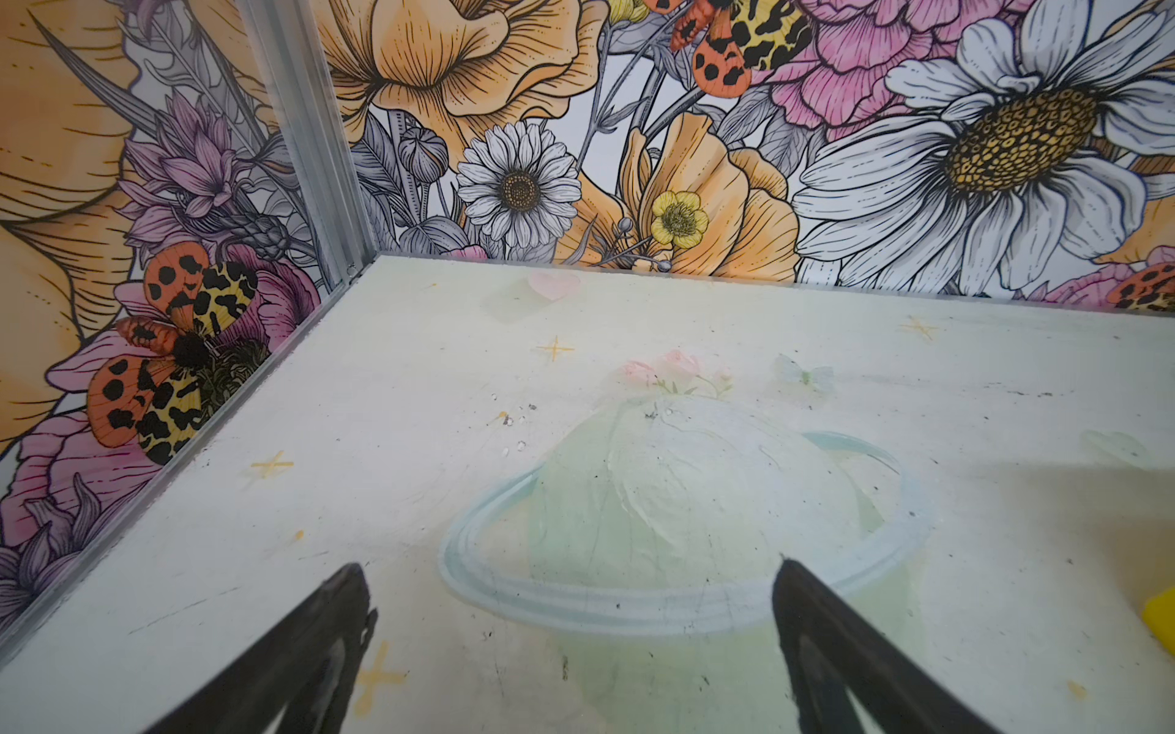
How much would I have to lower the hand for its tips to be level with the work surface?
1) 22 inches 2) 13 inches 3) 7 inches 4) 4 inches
4) 4 inches
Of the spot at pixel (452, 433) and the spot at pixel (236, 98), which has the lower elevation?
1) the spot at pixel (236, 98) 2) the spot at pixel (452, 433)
2) the spot at pixel (452, 433)
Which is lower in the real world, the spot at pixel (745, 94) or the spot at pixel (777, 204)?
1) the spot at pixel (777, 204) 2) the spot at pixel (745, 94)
1) the spot at pixel (777, 204)
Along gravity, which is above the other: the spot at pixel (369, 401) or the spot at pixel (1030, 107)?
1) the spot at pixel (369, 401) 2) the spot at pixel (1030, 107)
2) the spot at pixel (1030, 107)
